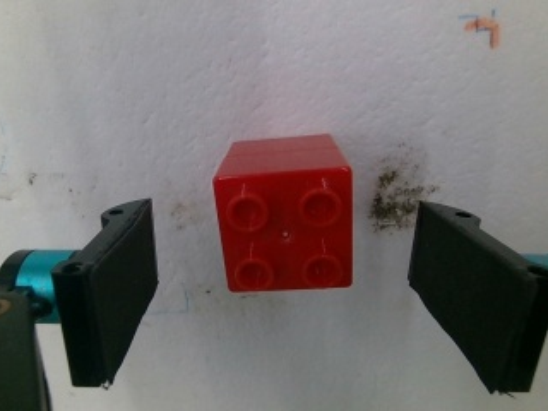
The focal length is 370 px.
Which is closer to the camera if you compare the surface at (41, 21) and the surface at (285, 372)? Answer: The surface at (41, 21)
